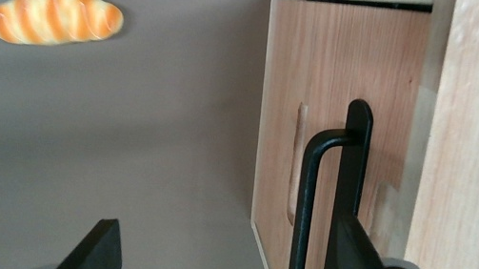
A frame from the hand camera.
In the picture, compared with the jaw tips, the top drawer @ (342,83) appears higher.
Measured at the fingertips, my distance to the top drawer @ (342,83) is 13.4 centimeters.
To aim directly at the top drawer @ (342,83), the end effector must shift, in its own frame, up.
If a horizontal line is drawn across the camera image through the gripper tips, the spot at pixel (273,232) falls below it.
